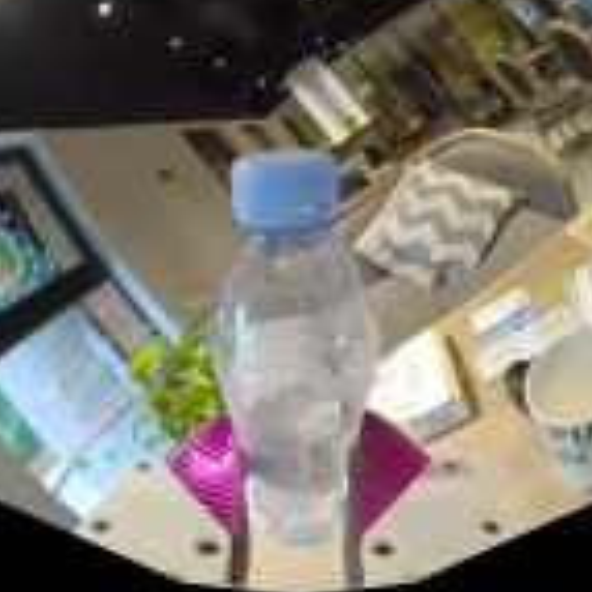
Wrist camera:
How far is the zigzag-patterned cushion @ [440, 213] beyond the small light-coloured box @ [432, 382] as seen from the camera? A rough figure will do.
0.7m
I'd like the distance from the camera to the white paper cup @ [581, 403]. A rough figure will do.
0.2m
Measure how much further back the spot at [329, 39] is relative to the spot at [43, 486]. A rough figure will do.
3.9m
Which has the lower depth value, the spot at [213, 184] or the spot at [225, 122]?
the spot at [213, 184]
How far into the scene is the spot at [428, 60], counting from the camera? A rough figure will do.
4.9m
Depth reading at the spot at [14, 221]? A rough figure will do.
1.4m
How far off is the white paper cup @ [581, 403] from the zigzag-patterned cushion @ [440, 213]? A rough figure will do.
1.0m
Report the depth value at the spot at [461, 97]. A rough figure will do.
5.1m
